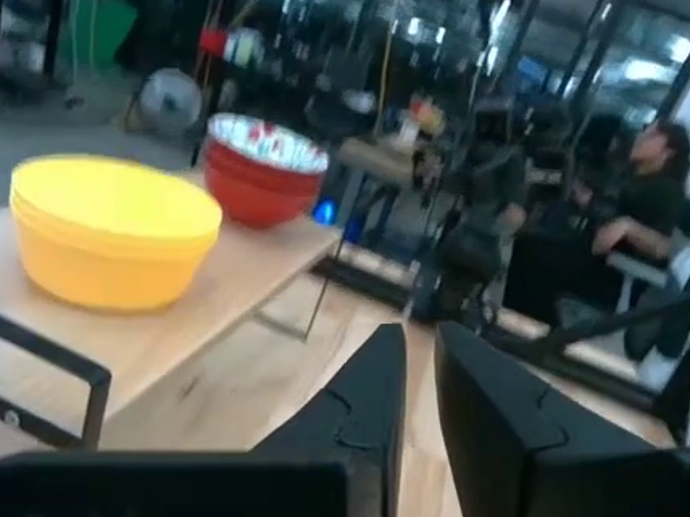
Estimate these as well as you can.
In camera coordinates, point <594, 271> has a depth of 201.3 centimeters.
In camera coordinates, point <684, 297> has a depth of 69.4 centimeters.
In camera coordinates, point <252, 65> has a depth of 477.1 centimeters.
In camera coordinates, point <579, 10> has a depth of 410.4 centimeters.
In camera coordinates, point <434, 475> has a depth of 49.8 centimeters.
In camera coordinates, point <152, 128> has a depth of 452.0 centimeters.
